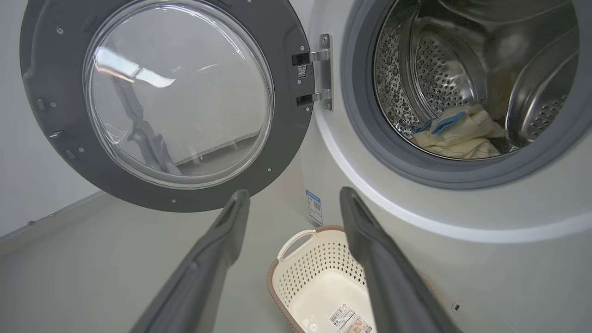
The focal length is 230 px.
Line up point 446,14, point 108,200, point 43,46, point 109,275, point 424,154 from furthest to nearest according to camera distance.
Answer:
1. point 108,200
2. point 109,275
3. point 446,14
4. point 424,154
5. point 43,46

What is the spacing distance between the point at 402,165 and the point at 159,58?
15.90 inches

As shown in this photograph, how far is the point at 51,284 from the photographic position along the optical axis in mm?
616

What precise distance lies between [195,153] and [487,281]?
494 mm

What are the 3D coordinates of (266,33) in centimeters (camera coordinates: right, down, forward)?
(-4.1, -19.4, 33.8)

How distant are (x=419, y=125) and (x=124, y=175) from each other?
0.64 meters

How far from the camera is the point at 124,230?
77.6 centimetres

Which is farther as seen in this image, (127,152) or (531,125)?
(531,125)

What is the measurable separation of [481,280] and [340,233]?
0.26 metres

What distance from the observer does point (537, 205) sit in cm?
25.3

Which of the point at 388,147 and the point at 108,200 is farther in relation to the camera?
the point at 108,200

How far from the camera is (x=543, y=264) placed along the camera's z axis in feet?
0.84

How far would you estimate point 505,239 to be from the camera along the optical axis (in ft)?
0.94

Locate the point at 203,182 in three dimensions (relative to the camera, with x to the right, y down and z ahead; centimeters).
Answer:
(-14.2, 2.9, 35.8)

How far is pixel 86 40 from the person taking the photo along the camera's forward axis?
11.12 inches

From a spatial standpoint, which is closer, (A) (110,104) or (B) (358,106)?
(A) (110,104)

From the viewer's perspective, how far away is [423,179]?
365 millimetres

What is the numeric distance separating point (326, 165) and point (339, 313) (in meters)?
0.32

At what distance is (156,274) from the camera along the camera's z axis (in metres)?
0.62

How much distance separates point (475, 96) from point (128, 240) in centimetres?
109.0

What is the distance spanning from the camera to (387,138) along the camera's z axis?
0.42 metres

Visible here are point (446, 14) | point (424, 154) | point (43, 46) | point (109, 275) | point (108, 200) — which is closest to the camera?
point (43, 46)

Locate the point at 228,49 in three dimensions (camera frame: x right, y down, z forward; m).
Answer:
(-0.094, -0.166, 0.328)
